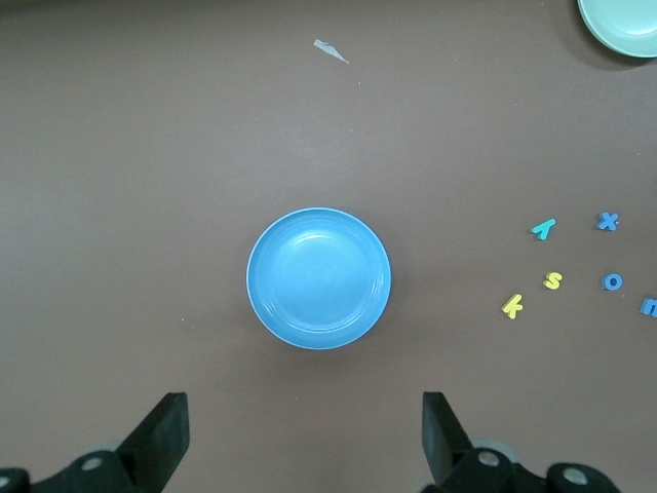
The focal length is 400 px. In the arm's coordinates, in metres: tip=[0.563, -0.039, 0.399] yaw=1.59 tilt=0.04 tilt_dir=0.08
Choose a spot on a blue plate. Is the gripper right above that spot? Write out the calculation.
Blue plate: pixel (318, 278)
Where the gripper would land: (323, 258)
Offset right in the image ≈ -0.009 m
Offset up in the image ≈ -0.028 m
Image right, in the arm's axes = (cos(yaw), sin(yaw)) = (cos(1.59), sin(1.59)) = (-0.019, 1.000)
Image up, in the arm's axes = (-sin(yaw), cos(yaw)) = (-1.000, -0.019)
Move = offset right · image right + offset up · image up = -0.009 · (-0.019, 1.000) + (-0.028) · (-1.000, -0.019) = (0.028, -0.008) m
Goal = tip + move = (0.563, -0.039) + (0.028, -0.008) = (0.591, -0.047) m
Distance to move = √(0.028² + (-0.008)²) = 0.029 m
Lined up (within 0.02 m)? 0.029 ≥ 0.02, so no
